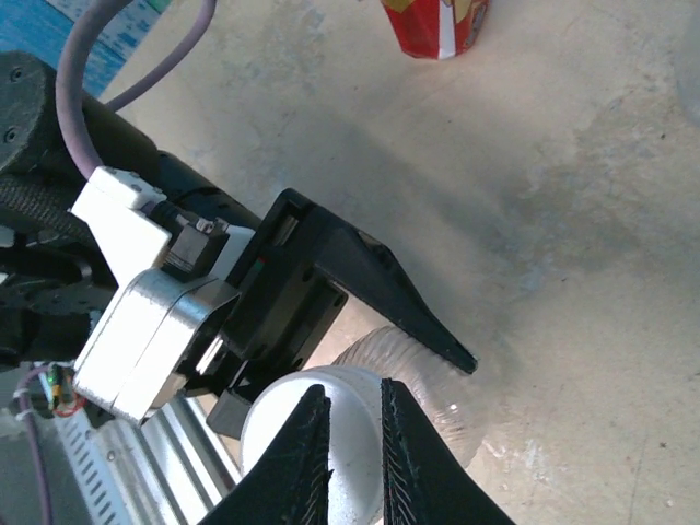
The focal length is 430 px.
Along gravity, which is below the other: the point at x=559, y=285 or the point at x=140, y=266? It's the point at x=559, y=285.
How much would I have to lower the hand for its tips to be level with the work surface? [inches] The tips are 8.2in up.
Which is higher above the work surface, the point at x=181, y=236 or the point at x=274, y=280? It's the point at x=181, y=236.
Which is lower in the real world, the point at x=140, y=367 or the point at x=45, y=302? The point at x=45, y=302 is lower.
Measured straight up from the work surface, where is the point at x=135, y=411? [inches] It's 8.3in up.
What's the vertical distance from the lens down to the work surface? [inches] The camera is at 11.8in.
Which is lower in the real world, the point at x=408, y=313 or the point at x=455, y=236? The point at x=455, y=236 is lower.
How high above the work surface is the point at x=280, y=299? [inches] It's 6.1in up.
